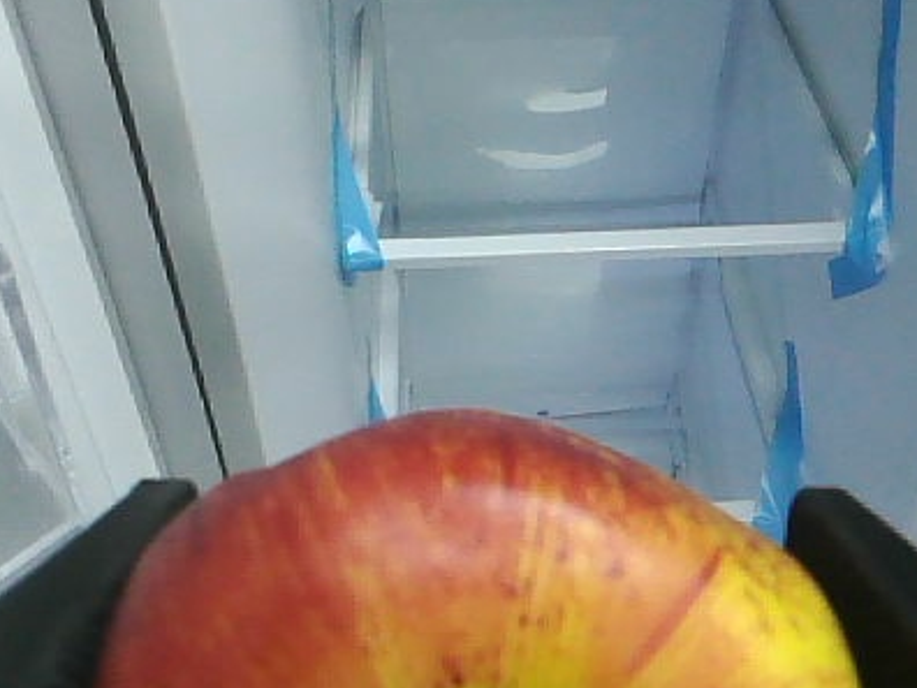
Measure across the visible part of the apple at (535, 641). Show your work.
Physical size ≈ 5.7 cm
Endpoints: (109, 641), (844, 641)
Size in the image = 844 - 109 = 735 px
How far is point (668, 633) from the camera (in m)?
0.077
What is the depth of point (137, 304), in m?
0.368
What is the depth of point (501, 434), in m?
0.092
